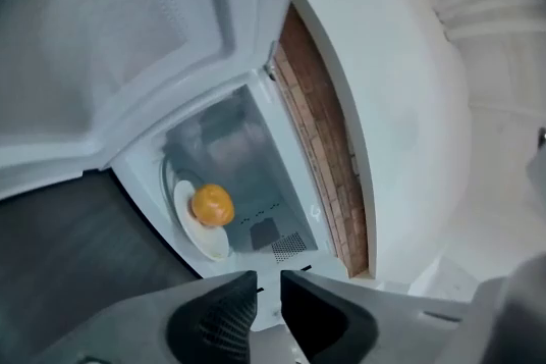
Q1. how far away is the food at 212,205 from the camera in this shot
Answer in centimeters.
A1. approximately 22.5 centimeters

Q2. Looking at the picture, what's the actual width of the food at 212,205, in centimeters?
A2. approximately 6.5 centimeters

